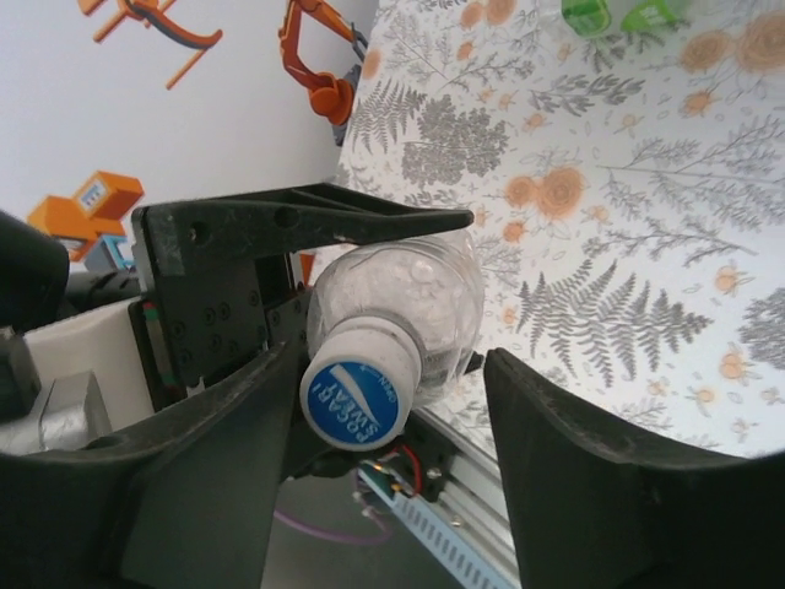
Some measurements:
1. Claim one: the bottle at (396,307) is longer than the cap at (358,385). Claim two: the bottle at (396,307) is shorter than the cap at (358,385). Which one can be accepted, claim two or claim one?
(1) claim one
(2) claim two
1
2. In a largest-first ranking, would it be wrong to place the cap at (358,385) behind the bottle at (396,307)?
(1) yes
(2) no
2
